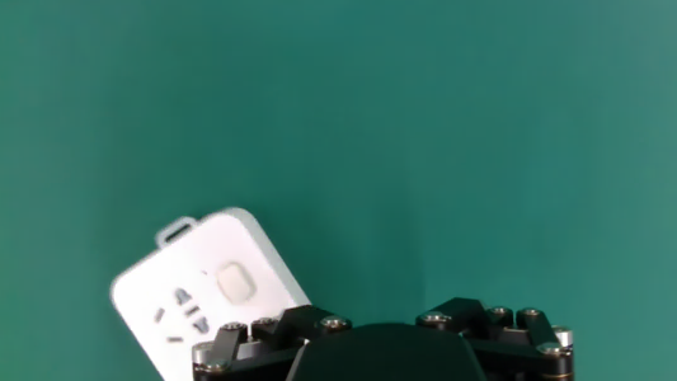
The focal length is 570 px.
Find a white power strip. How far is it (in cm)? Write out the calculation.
Location: (214, 280)
Edge pixels: (133, 333), (270, 243)
Apparent size = √((270 − 133)² + (333 − 243)²) = 164 px
Physical size ≈ 7.7 cm
Depth = focal length × physical size / apparent size = 570 × 7.7 / 164 = 26.8 cm
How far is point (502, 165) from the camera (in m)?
0.296
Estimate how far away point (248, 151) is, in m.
0.298
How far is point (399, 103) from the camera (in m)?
0.296
